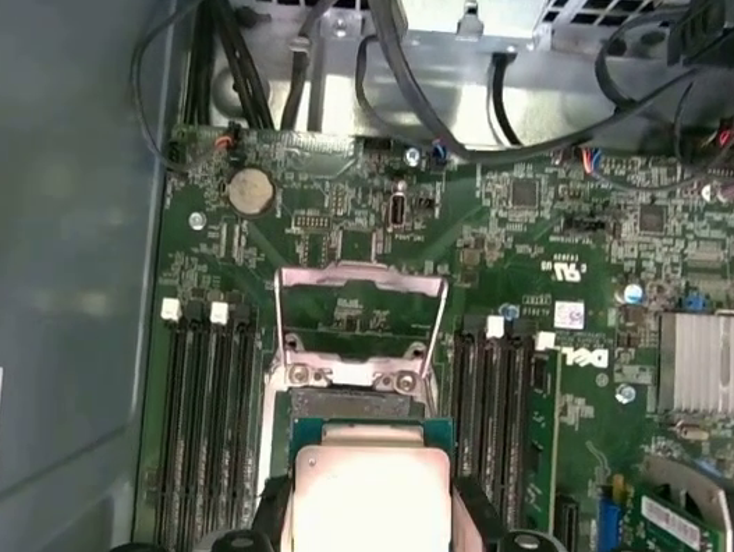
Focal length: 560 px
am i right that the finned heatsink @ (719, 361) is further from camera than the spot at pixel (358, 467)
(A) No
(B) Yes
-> B
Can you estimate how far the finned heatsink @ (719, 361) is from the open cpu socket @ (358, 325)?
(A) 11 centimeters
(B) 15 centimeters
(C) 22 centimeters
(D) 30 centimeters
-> B
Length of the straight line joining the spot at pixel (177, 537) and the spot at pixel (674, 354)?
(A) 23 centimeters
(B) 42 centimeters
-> A
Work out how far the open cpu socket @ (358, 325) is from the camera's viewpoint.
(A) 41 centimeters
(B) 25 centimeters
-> B
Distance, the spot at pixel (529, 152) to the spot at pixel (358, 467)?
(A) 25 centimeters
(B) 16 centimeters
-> B
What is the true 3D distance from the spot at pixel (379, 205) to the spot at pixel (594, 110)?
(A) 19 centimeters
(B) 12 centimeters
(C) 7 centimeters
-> B
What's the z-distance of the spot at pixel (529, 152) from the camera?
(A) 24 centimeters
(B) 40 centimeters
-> A
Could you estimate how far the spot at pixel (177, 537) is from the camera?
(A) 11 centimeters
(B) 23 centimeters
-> B
